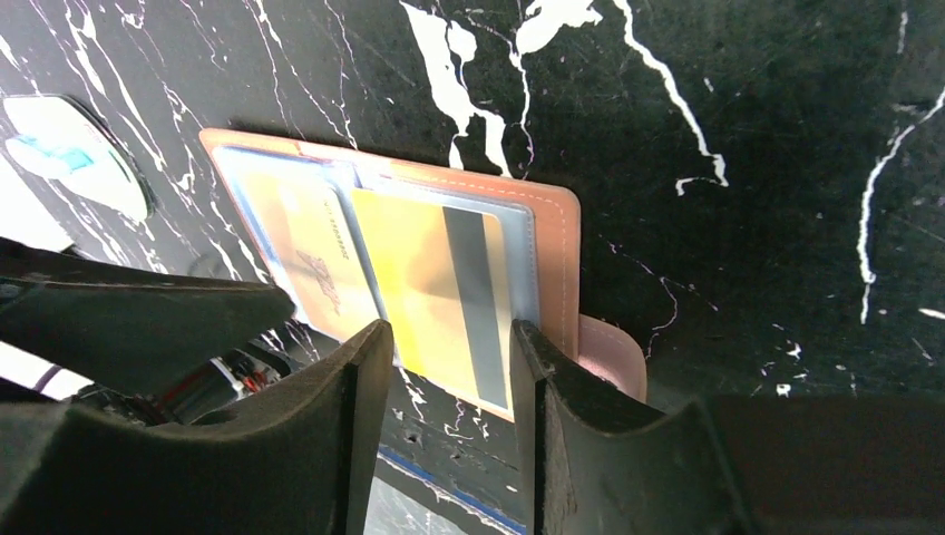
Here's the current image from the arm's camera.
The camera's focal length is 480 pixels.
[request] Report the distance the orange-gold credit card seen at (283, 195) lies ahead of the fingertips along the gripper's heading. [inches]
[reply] Still 1.9 inches.
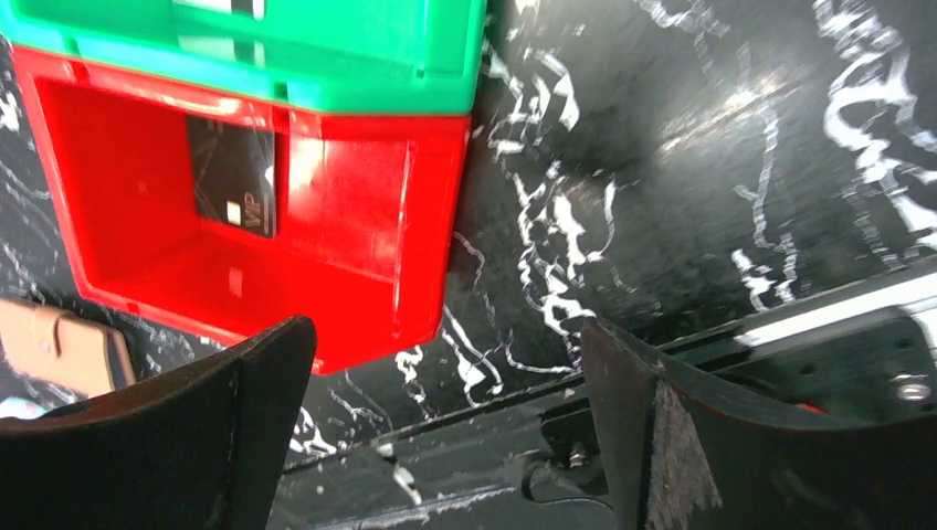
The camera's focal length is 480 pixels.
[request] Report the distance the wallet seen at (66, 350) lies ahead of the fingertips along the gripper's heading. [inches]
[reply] Still 4.4 inches.
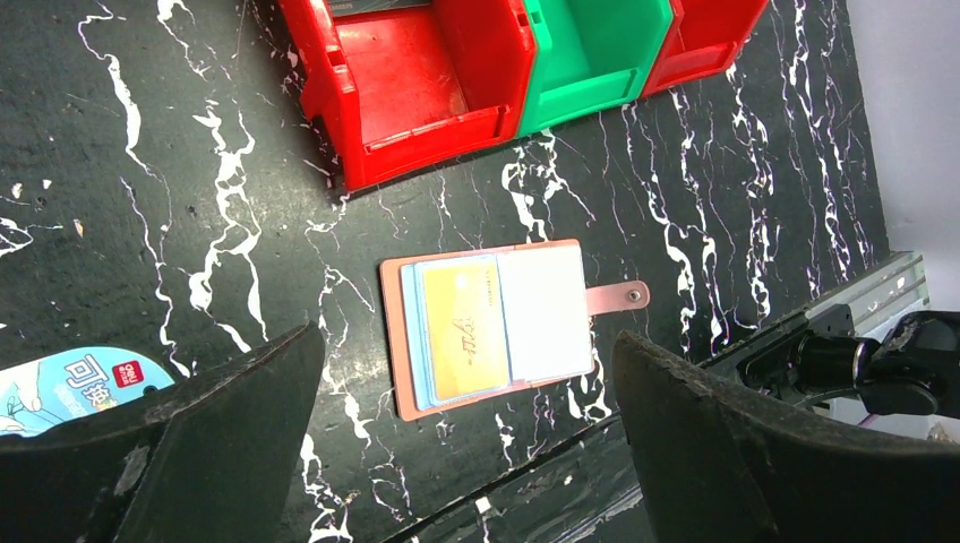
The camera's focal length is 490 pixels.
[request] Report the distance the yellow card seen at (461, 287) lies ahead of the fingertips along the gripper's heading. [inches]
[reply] Still 4.8 inches.
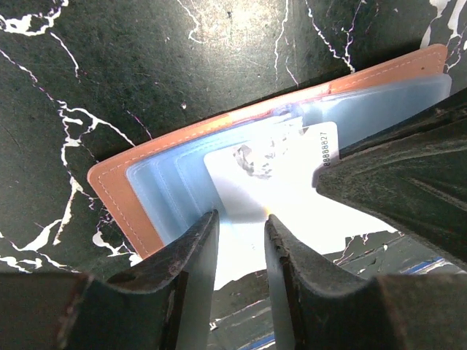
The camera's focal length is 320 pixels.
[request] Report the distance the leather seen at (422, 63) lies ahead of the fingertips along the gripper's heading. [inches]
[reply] Still 1.7 inches.
